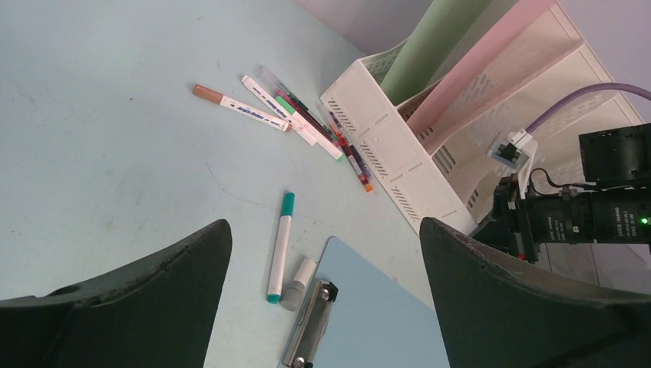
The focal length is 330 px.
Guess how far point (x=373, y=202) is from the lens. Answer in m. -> 0.472m or so.
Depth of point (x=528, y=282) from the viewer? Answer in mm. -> The depth is 74mm.
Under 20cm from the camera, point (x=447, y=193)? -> No.
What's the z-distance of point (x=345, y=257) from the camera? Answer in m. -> Close to 0.397m.
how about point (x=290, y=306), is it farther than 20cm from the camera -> Yes.
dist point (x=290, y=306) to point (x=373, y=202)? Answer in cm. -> My estimate is 20.7cm.
